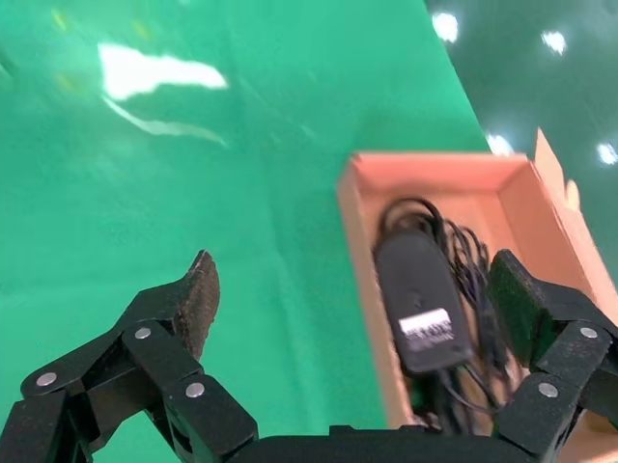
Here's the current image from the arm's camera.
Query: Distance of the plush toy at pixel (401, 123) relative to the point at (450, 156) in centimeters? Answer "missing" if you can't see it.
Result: missing
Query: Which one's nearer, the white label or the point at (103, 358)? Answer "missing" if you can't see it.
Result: point at (103, 358)
